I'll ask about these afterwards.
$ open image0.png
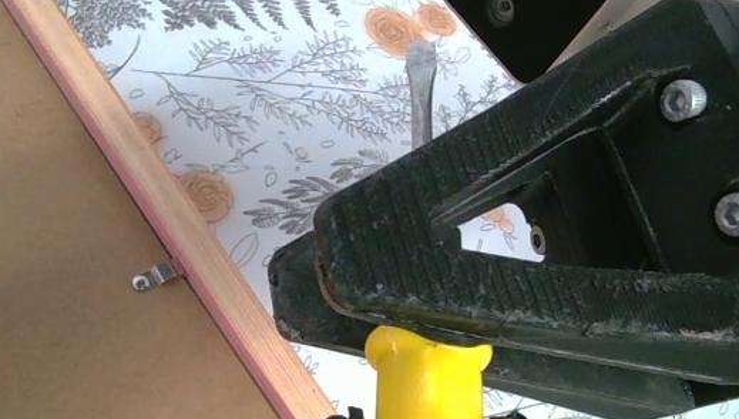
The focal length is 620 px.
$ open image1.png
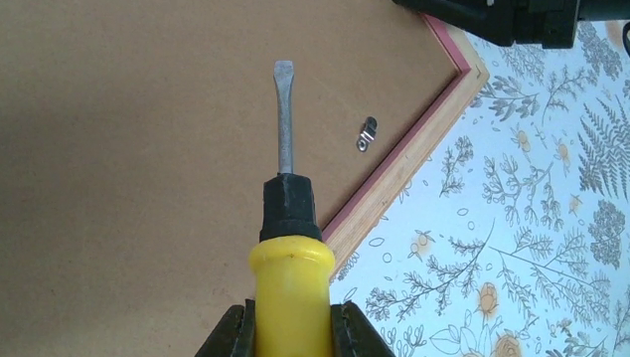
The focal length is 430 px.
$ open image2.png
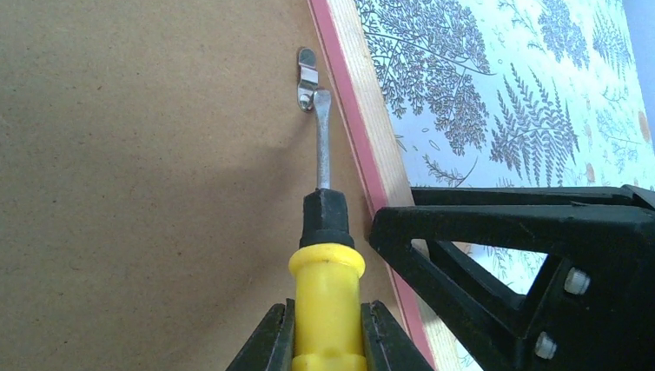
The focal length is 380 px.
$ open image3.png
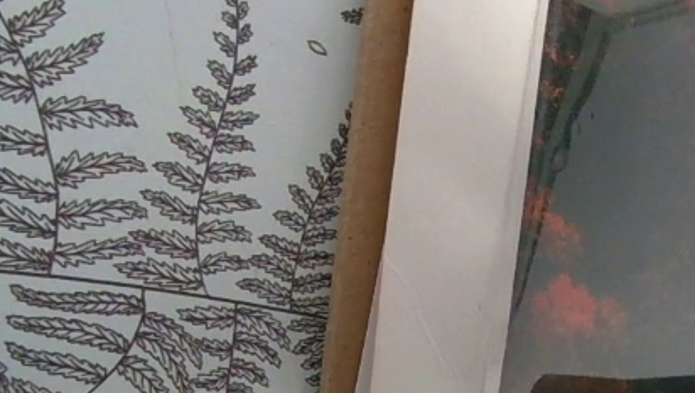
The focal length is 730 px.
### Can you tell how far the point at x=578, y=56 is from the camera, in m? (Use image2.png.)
0.371 m

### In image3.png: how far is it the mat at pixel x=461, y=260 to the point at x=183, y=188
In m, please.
0.045 m

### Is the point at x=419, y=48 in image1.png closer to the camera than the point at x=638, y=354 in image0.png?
no

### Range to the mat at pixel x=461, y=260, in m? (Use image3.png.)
0.119 m

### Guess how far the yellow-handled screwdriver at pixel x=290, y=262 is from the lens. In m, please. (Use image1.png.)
0.088 m

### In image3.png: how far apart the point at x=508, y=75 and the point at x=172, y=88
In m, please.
0.054 m

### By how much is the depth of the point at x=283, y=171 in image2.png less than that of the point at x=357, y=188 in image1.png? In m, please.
0.107 m

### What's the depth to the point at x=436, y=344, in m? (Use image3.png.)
0.118 m

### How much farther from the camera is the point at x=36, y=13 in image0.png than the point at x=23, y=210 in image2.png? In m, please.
0.181 m

